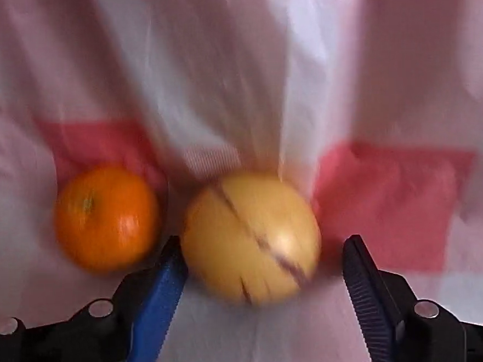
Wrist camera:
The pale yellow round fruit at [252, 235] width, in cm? 4.1 centimetres
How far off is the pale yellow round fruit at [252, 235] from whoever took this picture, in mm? 89 millimetres
